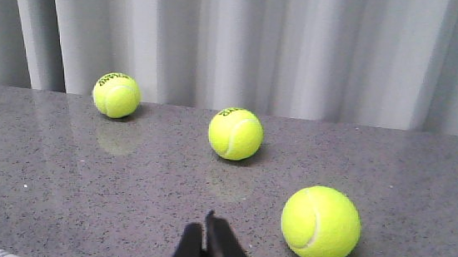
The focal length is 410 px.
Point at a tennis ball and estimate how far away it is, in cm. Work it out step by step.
Position in the image: (321, 227)
Edge pixels: (281, 224), (360, 224)
Size in pixels = 360 - 281 = 79 px
Actual size ≈ 6.6 cm
Distance = focal length × actual size / size in pixels = 410 × 6.6 / 79 = 34.3 cm
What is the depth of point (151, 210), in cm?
42.9
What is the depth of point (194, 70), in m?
0.682
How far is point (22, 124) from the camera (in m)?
0.589
